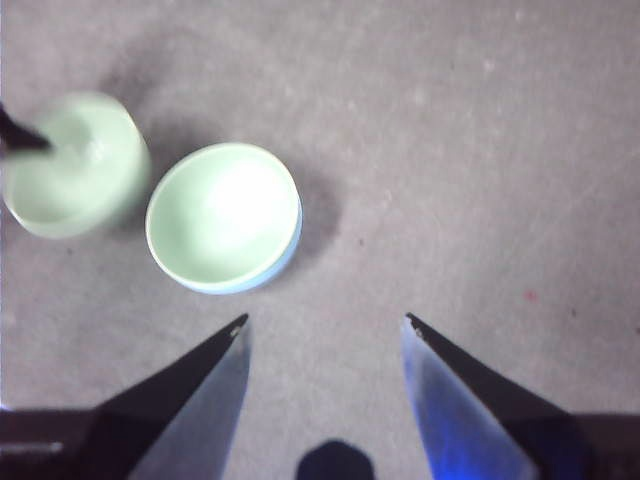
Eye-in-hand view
How far should you strafe to line up with the top bowl near <223, 214>? (Unit: millimeters) No need to be exact. Write numbers in words. left by one hundred five millimetres
How deep is the top bowl near <223, 214> relative to the fingertips, in the gripper's pointing direction? (Unit: millimeters) No need to be exact. Write numbers in words. three hundred nineteen millimetres
